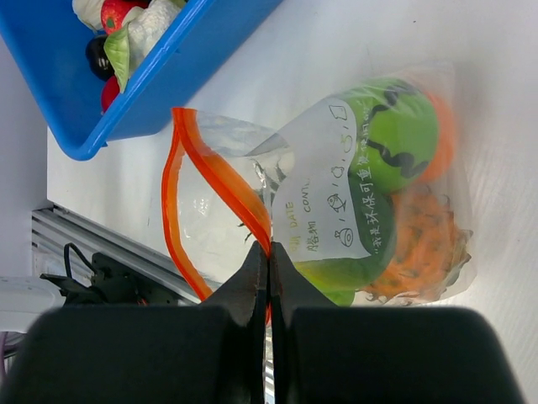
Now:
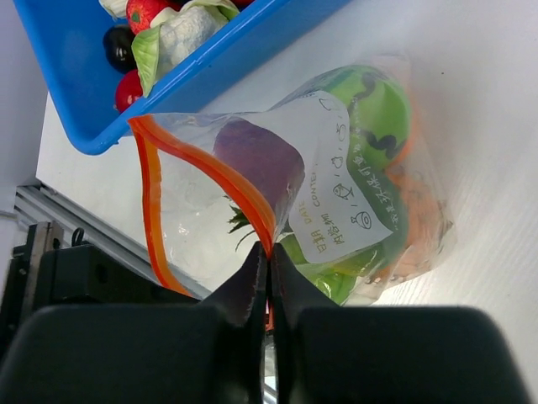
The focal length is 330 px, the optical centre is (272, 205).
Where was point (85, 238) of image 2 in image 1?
[97, 250]
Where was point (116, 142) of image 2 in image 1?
[104, 144]
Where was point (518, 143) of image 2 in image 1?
[504, 78]
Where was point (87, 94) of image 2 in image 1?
[74, 105]
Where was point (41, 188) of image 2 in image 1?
[54, 209]
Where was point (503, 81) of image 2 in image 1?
[478, 16]
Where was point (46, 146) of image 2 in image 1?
[53, 168]
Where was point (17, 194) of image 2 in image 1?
[32, 217]
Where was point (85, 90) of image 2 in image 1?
[73, 101]
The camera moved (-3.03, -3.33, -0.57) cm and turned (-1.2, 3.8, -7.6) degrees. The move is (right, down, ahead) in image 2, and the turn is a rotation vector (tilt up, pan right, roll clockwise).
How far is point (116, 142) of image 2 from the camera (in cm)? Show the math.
In image 1: (104, 144)
Lens distortion: small
Corrected for the turn = (104, 144) rotated by (1.2, -3.8, 7.6) degrees = (85, 110)
Parallax in y = 110 − 142 = -32 px
Pixels from centre = 110 − 205 = -95 px
Depth = (focal length × move down − pixels from centre × move ahead) ÷ parallax = (330 × (-3.33) − (-95) × (-0.57)) ÷ (-32) = (-1098.9 − 54.15) ÷ (-32) = -1153.05 ÷ (-32) = 36.0 cm
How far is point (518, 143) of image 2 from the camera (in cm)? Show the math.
In image 1: (504, 78)
Lens distortion: small
Corrected for the turn = (504, 78) rotated by (1.2, -3.8, 7.6) degrees = (489, 105)
Parallax in y = 105 − 143 = -38 px
Pixels from centre = 105 − 205 = -100 px
Depth = (focal length × move down − pixels from centre × move ahead) ÷ parallax = (330 × (-3.33) − (-100) × (-0.57)) ÷ (-38) = (-1098.9 − 57) ÷ (-38) = -1155.9 ÷ (-38) = 30.4 cm
